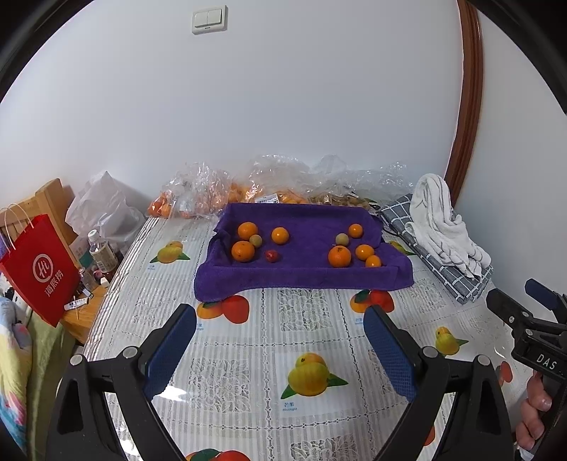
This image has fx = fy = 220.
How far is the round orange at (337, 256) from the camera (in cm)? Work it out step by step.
True span ≈ 4.3 cm
Opposite edges: (327, 256), (351, 256)
Apparent span = 351 - 327 = 24 px
Depth = focal length × true span / apparent span = 220 × 4.3 / 24 = 39.4 cm
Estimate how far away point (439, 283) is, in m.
0.368
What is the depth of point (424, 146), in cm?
52.9
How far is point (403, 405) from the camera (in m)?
0.197
